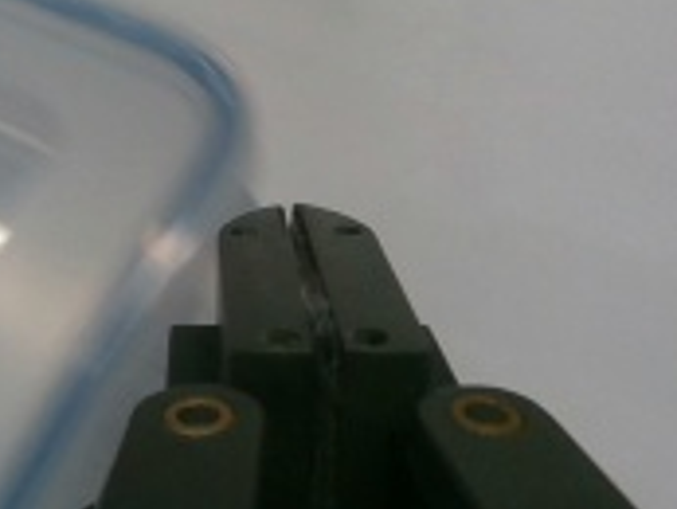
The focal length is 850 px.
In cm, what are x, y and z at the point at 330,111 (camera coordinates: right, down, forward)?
(-0.3, -3.7, 21.9)

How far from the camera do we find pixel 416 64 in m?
0.225

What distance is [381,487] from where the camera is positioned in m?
0.083

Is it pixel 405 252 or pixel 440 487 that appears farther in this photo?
pixel 405 252

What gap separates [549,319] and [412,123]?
58 millimetres

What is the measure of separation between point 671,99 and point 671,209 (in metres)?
0.030

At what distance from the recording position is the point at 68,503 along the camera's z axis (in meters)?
0.178

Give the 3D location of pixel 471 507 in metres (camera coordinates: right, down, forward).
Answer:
(0.010, 0.019, 0.066)

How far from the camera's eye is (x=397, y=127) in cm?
21.7

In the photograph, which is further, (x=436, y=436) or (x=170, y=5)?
(x=170, y=5)

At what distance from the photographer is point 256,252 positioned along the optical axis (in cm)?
11.0

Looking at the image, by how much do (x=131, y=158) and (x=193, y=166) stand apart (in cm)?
1.6

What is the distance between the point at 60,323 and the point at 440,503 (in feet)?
0.469

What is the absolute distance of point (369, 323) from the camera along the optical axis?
3.45 inches

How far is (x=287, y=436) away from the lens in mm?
82

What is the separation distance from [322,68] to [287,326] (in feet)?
0.485

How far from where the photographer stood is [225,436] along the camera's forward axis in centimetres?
7.1

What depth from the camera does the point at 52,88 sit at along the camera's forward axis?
0.219 metres

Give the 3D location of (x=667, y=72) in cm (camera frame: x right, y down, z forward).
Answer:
(8.2, -4.6, 22.6)

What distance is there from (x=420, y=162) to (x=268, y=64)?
0.048 meters

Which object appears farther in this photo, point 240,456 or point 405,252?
point 405,252
